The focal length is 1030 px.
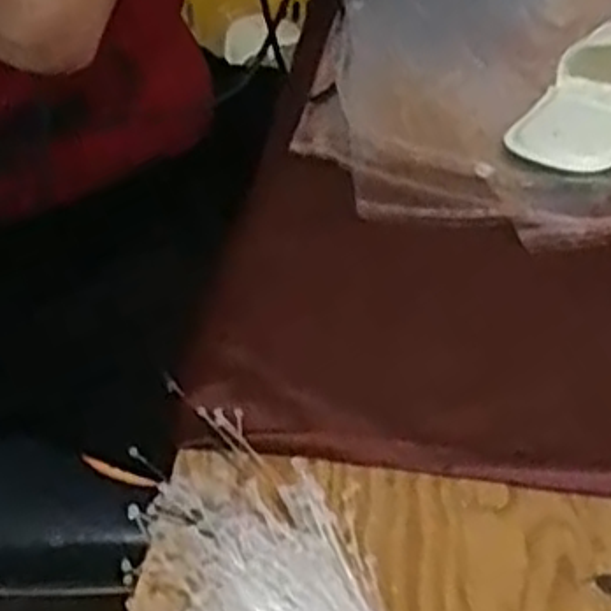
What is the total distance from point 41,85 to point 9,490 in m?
0.284

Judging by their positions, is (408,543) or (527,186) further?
(527,186)

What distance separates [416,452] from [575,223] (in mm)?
228

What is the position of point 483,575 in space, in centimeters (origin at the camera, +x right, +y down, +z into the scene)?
(8.1, 12.2, 46.9)

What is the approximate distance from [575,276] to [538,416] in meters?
0.124

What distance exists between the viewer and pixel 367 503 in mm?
490

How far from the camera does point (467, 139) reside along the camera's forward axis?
2.380 ft

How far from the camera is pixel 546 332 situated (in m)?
0.579

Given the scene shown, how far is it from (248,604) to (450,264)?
0.274 metres

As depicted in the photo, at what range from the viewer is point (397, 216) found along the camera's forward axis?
660 mm

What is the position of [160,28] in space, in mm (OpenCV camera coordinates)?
(-97, -186, 685)

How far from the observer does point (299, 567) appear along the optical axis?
449mm

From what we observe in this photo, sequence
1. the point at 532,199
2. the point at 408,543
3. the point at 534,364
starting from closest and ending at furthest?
1. the point at 408,543
2. the point at 534,364
3. the point at 532,199

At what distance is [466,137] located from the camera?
0.726 metres

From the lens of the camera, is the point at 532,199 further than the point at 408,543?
Yes

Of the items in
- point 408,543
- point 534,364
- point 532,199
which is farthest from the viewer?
point 532,199

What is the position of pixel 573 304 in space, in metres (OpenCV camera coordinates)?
(0.155, -0.001, 0.600)

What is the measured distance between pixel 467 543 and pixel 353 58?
17.85 inches

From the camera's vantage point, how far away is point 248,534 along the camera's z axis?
457mm

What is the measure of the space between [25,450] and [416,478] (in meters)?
0.315

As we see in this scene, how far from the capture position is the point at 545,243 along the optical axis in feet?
2.128

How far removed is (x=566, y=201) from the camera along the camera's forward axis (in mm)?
681

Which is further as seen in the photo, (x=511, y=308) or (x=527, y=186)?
(x=527, y=186)
